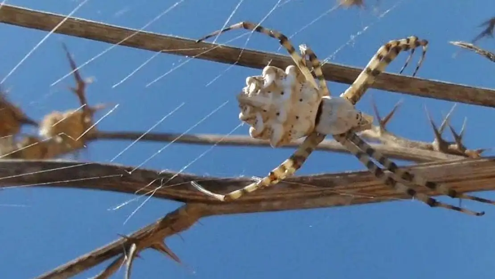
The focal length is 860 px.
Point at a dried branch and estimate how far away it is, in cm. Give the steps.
Pixel: (257, 143)
Endpoints: (94, 134), (459, 157)
Apparent size = √((459 - 94)² + (157 - 134)²) = 366 px
Real size ≈ 5.8 cm
Depth = focal length · real size / apparent size = 860 · 5.8 / 366 = 13.6 cm
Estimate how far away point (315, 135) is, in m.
0.10
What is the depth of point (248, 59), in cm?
11.3
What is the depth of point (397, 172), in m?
0.11
